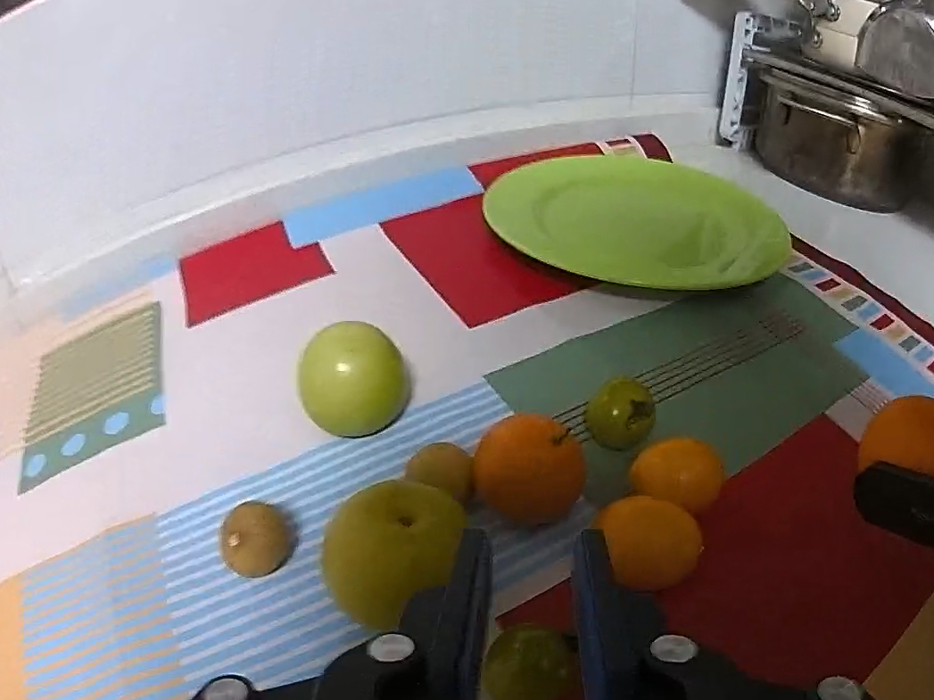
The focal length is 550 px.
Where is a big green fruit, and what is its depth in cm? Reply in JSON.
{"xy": [351, 377], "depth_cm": 21.1}
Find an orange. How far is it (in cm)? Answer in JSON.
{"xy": [530, 470], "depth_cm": 18.3}
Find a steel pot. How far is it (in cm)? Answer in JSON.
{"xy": [832, 144], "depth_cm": 42.9}
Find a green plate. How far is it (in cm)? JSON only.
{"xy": [629, 220], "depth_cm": 38.4}
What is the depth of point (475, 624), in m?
0.09
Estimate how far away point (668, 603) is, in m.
0.18
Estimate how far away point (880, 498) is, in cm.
13.0
